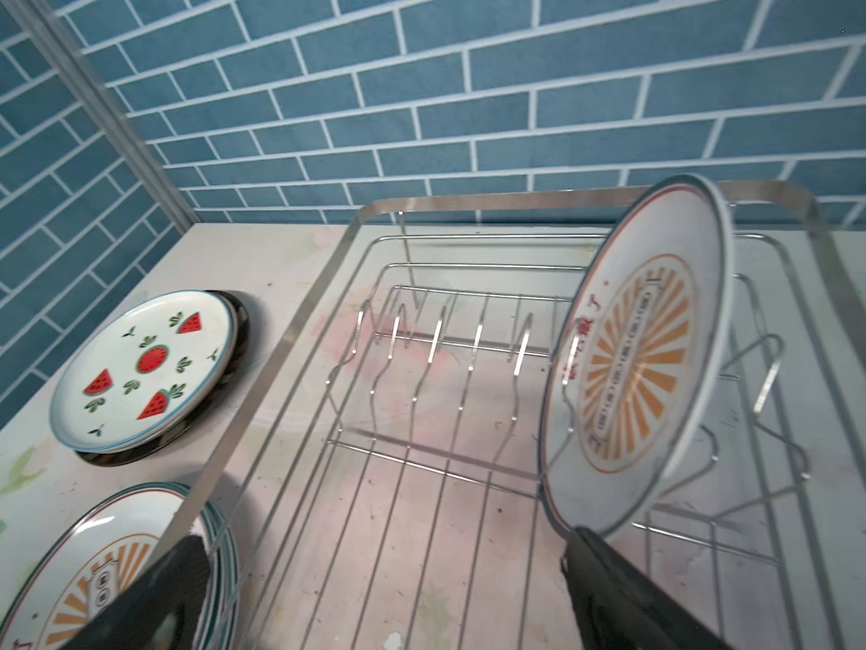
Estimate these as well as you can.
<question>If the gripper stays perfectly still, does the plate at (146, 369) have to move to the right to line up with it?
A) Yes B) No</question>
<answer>A</answer>
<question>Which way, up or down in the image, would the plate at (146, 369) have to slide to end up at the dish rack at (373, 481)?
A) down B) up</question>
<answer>A</answer>
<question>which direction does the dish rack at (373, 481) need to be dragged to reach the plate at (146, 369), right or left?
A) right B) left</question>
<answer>B</answer>
